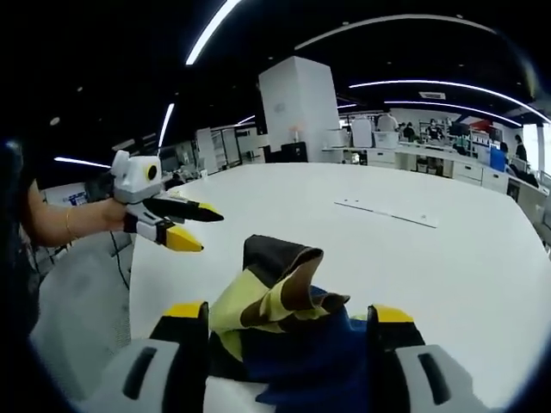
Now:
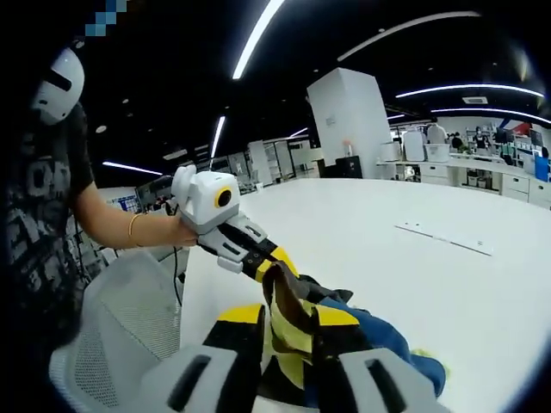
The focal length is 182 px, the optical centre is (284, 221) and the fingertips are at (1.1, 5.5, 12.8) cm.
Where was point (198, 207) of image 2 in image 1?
[132, 182]
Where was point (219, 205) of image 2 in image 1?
[148, 178]
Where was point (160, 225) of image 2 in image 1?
[97, 210]
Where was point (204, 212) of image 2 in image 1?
[138, 186]
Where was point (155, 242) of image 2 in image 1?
[92, 229]
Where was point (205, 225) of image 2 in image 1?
[134, 195]
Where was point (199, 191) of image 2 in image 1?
[133, 167]
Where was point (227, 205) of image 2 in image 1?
[154, 179]
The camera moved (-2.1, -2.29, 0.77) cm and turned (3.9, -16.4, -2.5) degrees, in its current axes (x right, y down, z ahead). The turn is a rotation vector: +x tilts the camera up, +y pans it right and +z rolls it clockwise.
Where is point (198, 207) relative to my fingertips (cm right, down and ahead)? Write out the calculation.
In image 1: (132, 182)
Lens distortion: too large to triangulate
Depth by eye ≈ 18.7 cm
Right of the camera ≈ -9.7 cm
Down from the camera ≈ -1.6 cm
From the fingertips = (right, down, depth) - fingertips = (-9.7, -1.6, 18.7) - (1.1, 5.5, 12.8) = (-10.8, -7.1, 5.9) cm
Between the fingers? no
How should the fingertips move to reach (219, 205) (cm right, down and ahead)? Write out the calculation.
In image 1: (148, 178)
Lens distortion: too large to triangulate
Depth by eye ≈ 20.4 cm
Right of the camera ≈ -7.7 cm
Down from the camera ≈ -2.0 cm
From the fingertips = (right, down, depth) - fingertips = (-7.7, -2.0, 20.4) - (1.1, 5.5, 12.8) = (-8.8, -7.5, 7.6) cm
Between the fingers? no
